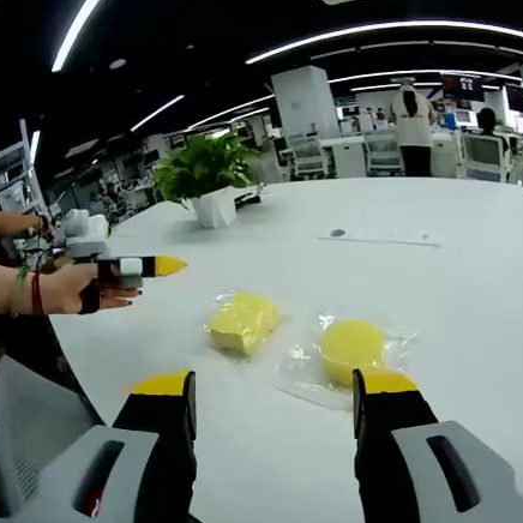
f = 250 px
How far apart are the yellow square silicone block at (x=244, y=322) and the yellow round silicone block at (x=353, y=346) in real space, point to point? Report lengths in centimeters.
approximately 15.2 cm

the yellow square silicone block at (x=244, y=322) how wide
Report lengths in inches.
approximately 3.6 in

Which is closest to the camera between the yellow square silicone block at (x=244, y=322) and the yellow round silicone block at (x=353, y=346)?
the yellow round silicone block

